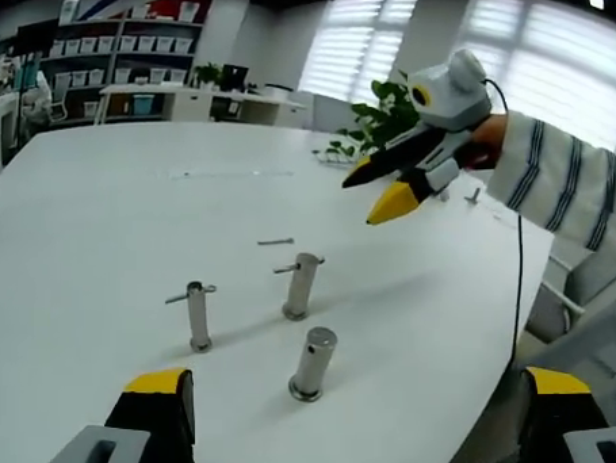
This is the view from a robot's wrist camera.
Question: Point [341, 123]: less than 400 centimetres from camera? Reply YES or NO.
Answer: YES.

Question: If you stretched a string from point [217, 257] straight to point [274, 266], how long would it be in cm? Round it. Leave out the unit.
Answer: 7

Question: Quick one: point [191, 52] nearer the lens than point [274, 266]? Reply YES or NO.
Answer: NO.

Question: Find which of point [326, 172] and point [217, 257] lies farther from the camera.
Answer: point [326, 172]

